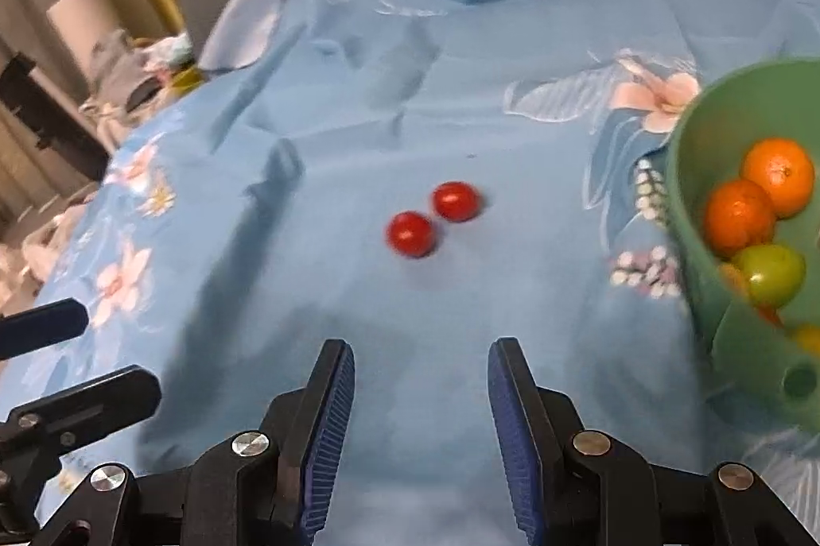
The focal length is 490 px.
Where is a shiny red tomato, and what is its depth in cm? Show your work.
Pixel: (456, 202)
Endpoints: (433, 201), (481, 201)
Size in the image = 481 - 433 = 48 px
True size: about 3.0 cm
Depth = focal length * true size / size in the image = 490 * 3.0 / 48 = 30.6 cm
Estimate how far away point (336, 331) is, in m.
0.28
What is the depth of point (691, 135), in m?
0.21
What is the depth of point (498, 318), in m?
0.25
